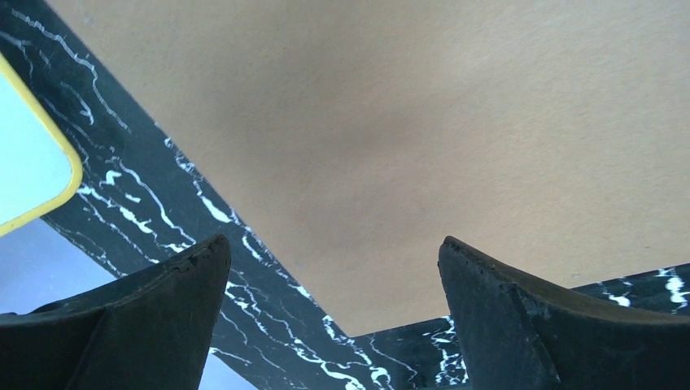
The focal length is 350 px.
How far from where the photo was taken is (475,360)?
0.110 m

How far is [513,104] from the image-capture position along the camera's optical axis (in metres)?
0.180

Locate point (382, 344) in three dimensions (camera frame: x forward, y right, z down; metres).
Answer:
(0.330, 0.042, 0.138)

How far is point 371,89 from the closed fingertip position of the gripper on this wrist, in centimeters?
8.5

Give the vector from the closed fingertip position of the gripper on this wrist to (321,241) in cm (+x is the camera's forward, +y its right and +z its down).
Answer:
(10.6, -1.0, 1.4)

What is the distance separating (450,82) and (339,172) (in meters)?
0.081

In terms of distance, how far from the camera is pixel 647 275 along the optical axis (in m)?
0.237

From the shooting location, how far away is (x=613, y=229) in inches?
8.47

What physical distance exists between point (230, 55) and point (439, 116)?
115 millimetres

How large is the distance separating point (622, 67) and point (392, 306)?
21.6 centimetres

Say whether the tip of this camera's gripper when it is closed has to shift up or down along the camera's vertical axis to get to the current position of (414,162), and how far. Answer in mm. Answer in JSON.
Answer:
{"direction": "up", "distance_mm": 39}

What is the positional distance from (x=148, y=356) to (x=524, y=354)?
0.090 m

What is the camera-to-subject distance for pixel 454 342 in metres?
0.314

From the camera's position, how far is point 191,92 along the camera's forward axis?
0.198 m

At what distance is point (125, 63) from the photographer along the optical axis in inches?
7.57

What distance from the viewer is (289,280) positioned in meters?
0.292

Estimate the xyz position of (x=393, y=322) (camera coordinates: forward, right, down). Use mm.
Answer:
(302, 47, 107)

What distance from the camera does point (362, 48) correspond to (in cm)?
17.4

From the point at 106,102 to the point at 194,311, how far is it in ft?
0.555

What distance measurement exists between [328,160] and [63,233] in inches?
9.67

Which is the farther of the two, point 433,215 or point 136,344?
point 433,215

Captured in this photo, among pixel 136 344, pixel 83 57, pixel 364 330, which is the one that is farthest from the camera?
pixel 364 330

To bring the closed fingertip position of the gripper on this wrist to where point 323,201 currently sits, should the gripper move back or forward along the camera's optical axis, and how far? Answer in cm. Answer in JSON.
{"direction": "forward", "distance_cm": 8.4}

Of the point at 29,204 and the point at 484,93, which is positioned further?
the point at 29,204

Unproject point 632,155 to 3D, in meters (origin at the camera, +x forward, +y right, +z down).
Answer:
(0.186, 0.158, -0.023)

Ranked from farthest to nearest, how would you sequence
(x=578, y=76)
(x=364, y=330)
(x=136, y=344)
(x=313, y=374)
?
(x=313, y=374)
(x=364, y=330)
(x=578, y=76)
(x=136, y=344)

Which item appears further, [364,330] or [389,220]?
[364,330]
